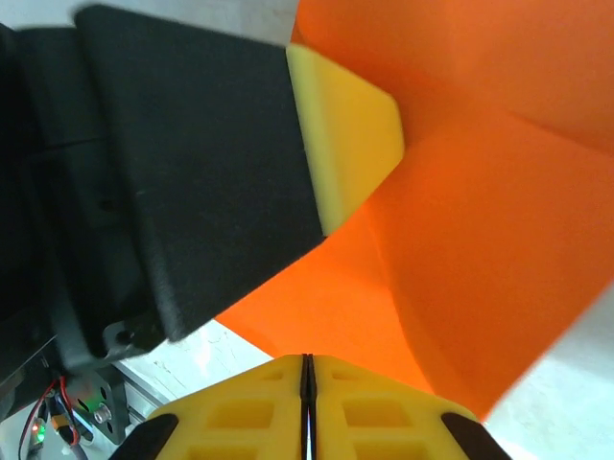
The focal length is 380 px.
the spot at [160, 432]-to-spot at [303, 289] depth gap ... 80 millimetres
the spot at [348, 52] depth (from camera) ... 101 millimetres
nearer of the spot at [200, 263] and the spot at [515, 213] ... The spot at [200, 263]
the spot at [178, 309] distance from viewpoint ... 69 millimetres
estimated depth of the spot at [517, 295] ... 97 millimetres
the spot at [178, 309] ↔ the spot at [303, 289] distance ... 73 millimetres
the spot at [200, 263] to the spot at [517, 295] dist ... 80 millimetres
